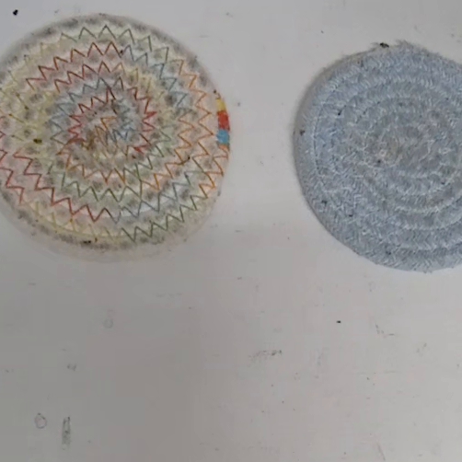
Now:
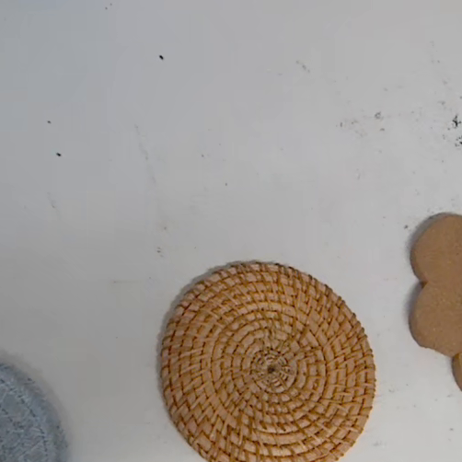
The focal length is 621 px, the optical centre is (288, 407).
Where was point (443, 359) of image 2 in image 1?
out of view
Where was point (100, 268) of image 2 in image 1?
out of view
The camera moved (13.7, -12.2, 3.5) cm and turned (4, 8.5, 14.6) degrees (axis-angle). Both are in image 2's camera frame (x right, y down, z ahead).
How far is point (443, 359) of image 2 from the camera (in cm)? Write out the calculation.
Match in image 1: out of view, so can't triangulate
Depth by eye ≈ 33.4 cm
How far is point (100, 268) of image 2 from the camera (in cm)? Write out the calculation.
Match in image 1: out of view, so can't triangulate
Depth by eye ≈ 30.9 cm
